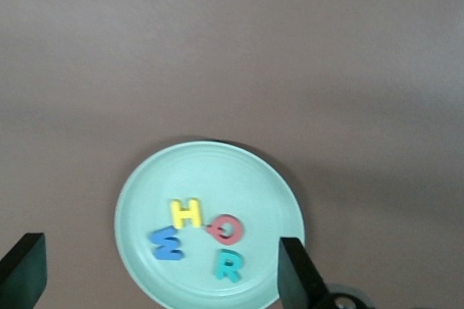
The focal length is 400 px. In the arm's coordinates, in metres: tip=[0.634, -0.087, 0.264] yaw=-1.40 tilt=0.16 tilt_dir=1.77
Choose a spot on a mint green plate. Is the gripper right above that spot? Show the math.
Mint green plate: pixel (230, 182)
Spot straight below the gripper: (217, 145)
Error right in the picture ≈ 0.012 m
Error up in the picture ≈ -0.044 m
Picture right, in the arm's axes = (cos(yaw), sin(yaw)) = (cos(-1.40), sin(-1.40)) = (0.170, -0.985)
Picture up, in the arm's axes = (-sin(yaw), cos(yaw)) = (0.985, 0.170)
Move = error right × picture right + error up × picture up = 0.012 × (0.170, -0.985) + (-0.044) × (0.985, 0.170) = (-0.041, -0.019) m
Goal = tip + move = (0.634, -0.087) + (-0.041, -0.019) = (0.593, -0.106) m
Distance to move = √((-0.041)² + (-0.019)²) = 0.045 m
Lined up (within 0.02 m)? 0.045 ≥ 0.02, so no
